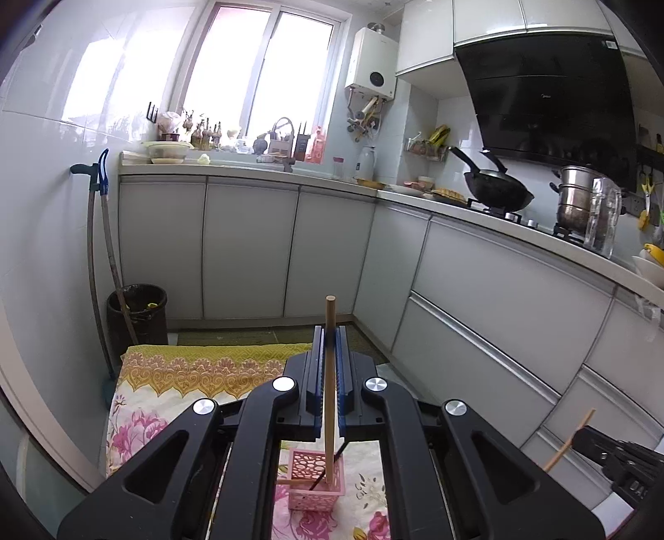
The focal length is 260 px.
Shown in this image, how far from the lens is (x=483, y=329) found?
697mm

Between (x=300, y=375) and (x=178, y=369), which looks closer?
(x=300, y=375)

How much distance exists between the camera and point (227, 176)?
91.3 centimetres

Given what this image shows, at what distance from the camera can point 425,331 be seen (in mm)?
933

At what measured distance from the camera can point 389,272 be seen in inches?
45.19

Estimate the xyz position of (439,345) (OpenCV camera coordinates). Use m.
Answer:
(0.396, 0.272, 0.861)

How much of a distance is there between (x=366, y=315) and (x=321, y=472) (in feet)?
3.455

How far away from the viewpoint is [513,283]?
0.606 m

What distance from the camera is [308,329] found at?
52.33 inches

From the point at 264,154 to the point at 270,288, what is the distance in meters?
0.841

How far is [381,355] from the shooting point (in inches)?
48.23

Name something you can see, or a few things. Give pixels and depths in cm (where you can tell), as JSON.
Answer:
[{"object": "pink perforated basket", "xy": [316, 484]}, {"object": "wok", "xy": [497, 191], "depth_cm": 80.9}, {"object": "cane", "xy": [91, 257]}, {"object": "floral cloth", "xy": [174, 373], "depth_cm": 46.5}, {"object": "steel pot", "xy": [576, 199]}, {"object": "black bin", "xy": [137, 316], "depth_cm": 65.8}]

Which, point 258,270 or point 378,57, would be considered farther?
point 378,57

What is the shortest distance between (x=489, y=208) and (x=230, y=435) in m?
1.135

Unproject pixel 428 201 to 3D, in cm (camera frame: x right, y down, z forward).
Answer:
(36.2, -26.5, 89.4)

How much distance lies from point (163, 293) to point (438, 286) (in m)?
1.041

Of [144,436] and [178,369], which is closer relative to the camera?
[144,436]

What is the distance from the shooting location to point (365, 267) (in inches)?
52.38
